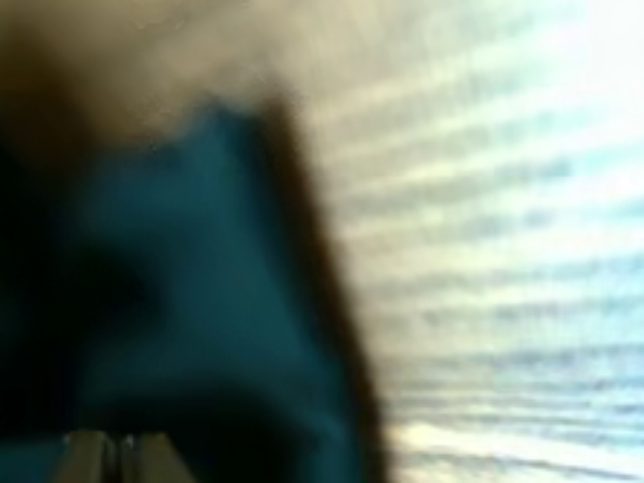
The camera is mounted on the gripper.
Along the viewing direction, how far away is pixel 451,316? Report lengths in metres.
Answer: approximately 0.219 m
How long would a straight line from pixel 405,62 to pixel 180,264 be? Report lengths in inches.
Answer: approximately 3.1 in
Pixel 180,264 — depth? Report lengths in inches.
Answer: approximately 9.6 in
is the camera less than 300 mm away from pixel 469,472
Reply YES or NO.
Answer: YES
